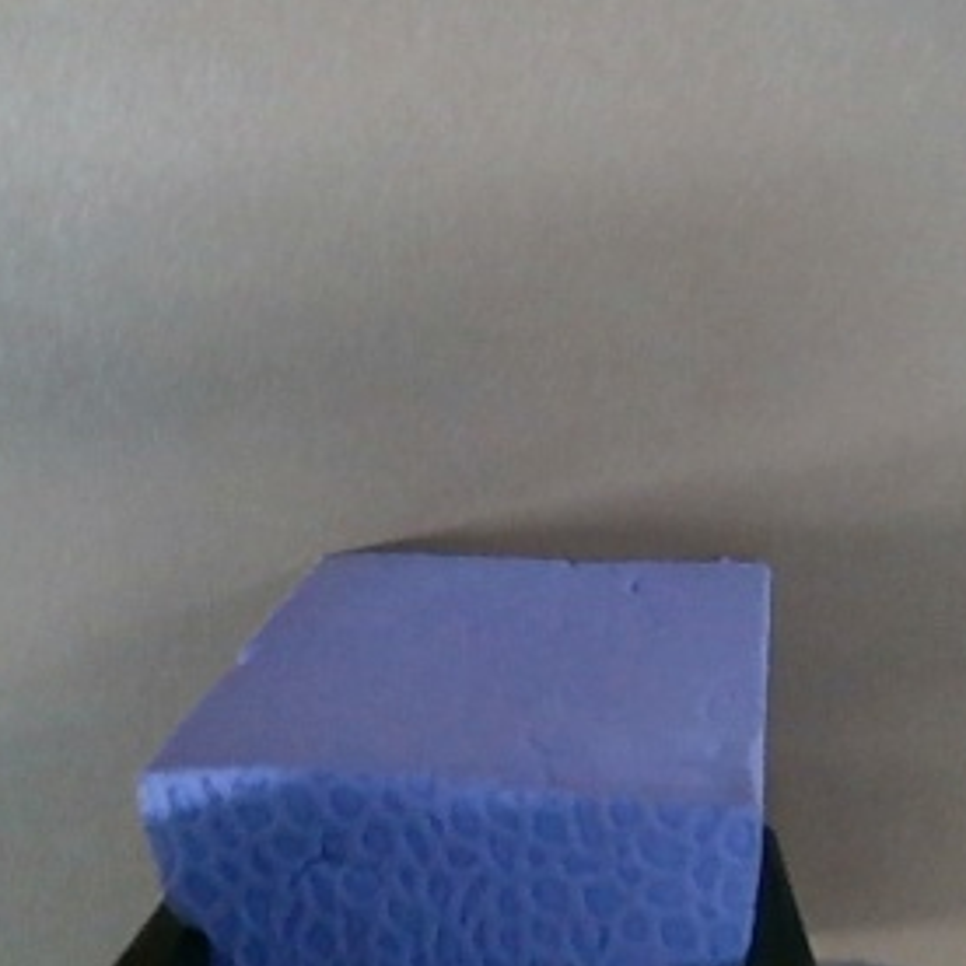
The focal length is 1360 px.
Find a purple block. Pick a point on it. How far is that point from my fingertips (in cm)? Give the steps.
Where the fingertips would meet: pixel (489, 883), depth ≈ 16.4 cm
Purple block: pixel (456, 820), depth ≈ 11.9 cm
Forward = object depth - fingertip depth = 11.9 - 16.4 = -4.5 cm
Right of the fingertips ≈ 0.0 cm
Down from the fingertips ≈ -2.2 cm
Straight-line distance = √(forward² + right² + down²) = √((-4.5)² + 0.0² + (-2.2)²) = 5.0 cm
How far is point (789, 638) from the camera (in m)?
0.181
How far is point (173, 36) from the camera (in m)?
0.168
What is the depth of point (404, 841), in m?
0.120
